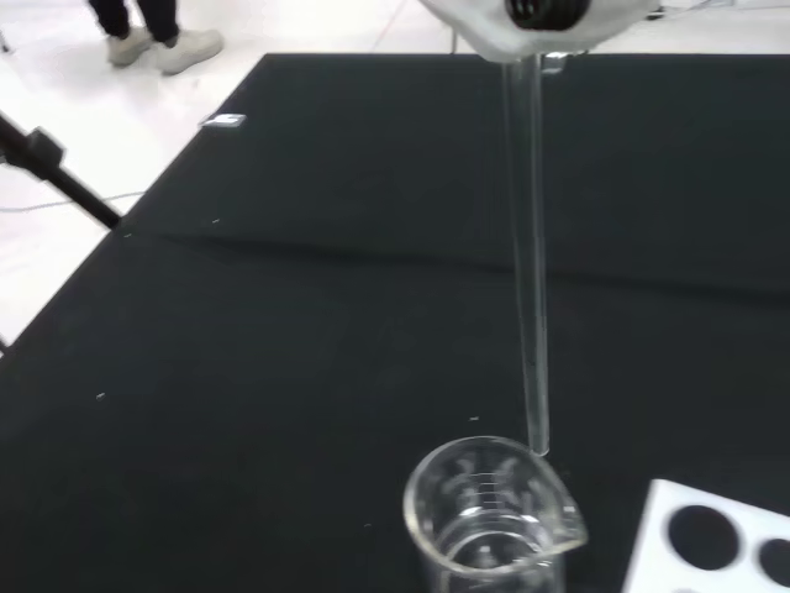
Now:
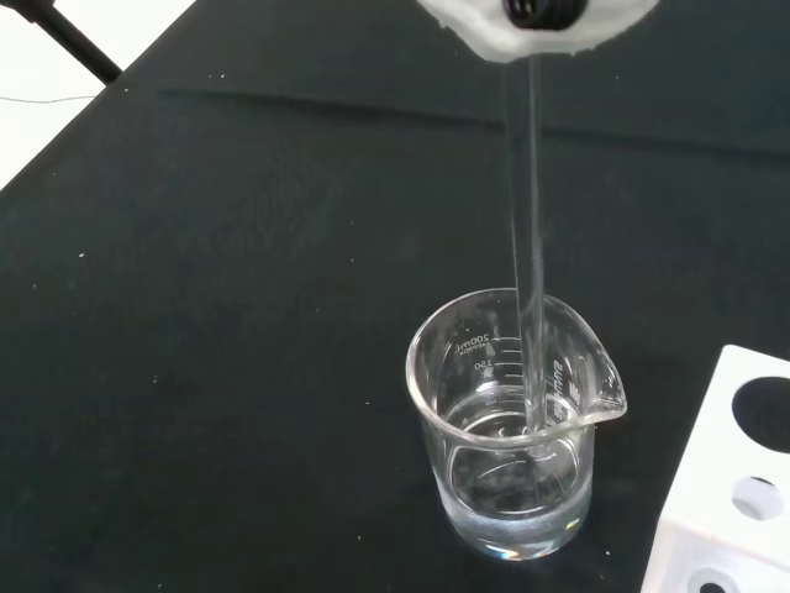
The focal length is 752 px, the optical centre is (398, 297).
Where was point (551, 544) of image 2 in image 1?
out of view
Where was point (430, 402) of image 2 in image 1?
[426, 534]
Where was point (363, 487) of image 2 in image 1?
out of view
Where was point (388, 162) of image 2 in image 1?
[370, 299]
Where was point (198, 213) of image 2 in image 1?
[204, 351]
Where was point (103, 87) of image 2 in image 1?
[105, 231]
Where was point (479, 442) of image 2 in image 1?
[470, 572]
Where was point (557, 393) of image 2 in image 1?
[526, 513]
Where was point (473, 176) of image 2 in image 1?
[444, 311]
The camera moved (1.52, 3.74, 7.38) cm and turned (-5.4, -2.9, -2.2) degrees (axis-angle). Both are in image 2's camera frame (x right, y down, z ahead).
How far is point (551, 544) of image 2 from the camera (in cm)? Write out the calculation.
Same point in image 1: out of view, so can't triangulate
Estimated depth ≈ 31.0 cm
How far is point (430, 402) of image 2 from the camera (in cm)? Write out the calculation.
Same point in image 1: (426, 534)
Lens distortion: small
With the camera's turn undone = (426, 534) rotated by (5.4, 2.9, 2.2) degrees = (455, 460)
Disparity in y = 460 − 402 = 58 px
Pixels from centre = 460 − 297 = 163 px
Depth = (focal length × move down − pixels from centre × move ahead) / disparity = (752 × 3.74 − 163 × 7.38) / 58 = (2812.48 − 1202.94) / 58 = 1609.54 / 58 = 27.8 cm
